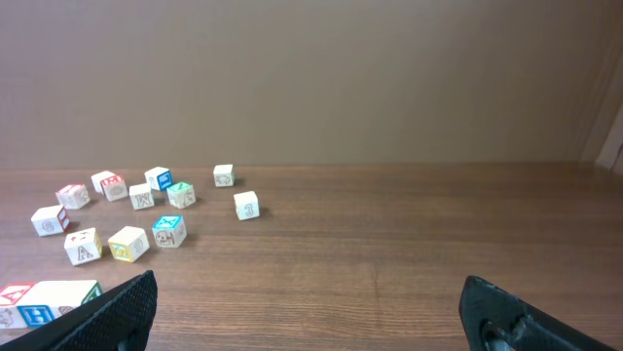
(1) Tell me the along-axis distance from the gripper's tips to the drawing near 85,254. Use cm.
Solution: Roughly 23 cm.
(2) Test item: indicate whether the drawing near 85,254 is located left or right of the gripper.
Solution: Left.
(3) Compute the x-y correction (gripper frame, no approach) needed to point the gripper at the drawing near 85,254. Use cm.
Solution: Left by 27 cm, then down by 17 cm.
